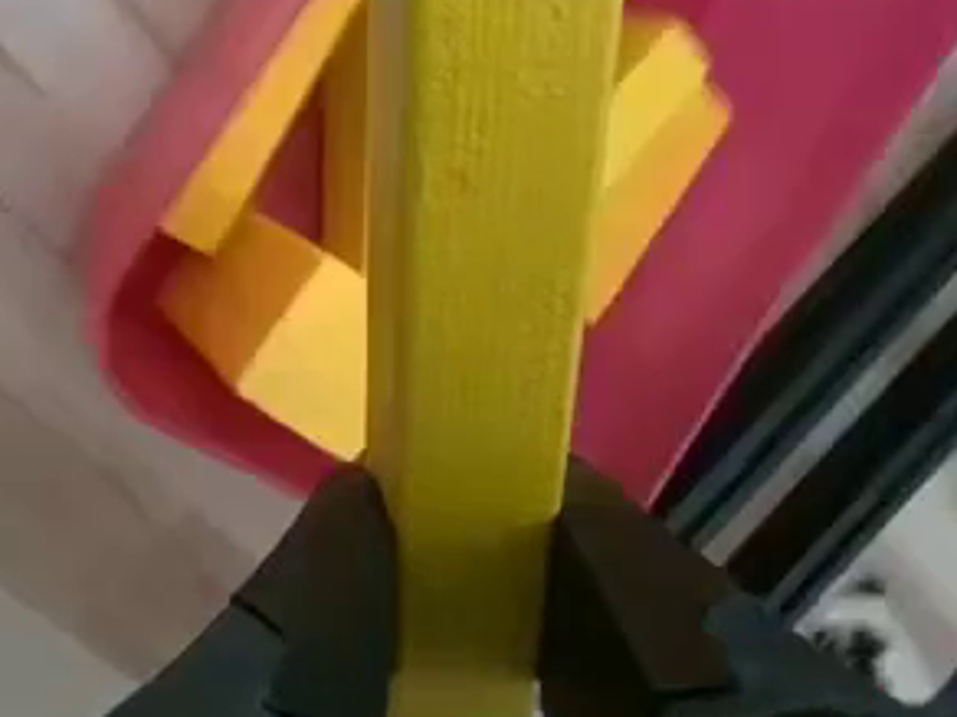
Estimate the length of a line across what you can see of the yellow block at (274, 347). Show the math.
Physical size ≈ 2.9 cm
Edges: (244, 397), (330, 257)
Size in pixels = √((330 − 244)² + (397 − 257)²) = 164 px
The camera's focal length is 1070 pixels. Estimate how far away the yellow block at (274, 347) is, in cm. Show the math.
Distance from the camera = focal length × physical size ÷ size in pixels = 1070 × 2.9 ÷ 164 = 18.9 cm
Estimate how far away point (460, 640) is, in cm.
9.1
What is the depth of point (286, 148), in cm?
23.7
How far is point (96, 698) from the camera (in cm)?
26.7
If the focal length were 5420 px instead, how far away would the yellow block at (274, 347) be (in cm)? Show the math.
Distance from the camera = focal length × physical size ÷ size in pixels = 5420 × 2.9 ÷ 164 = 95.8 cm
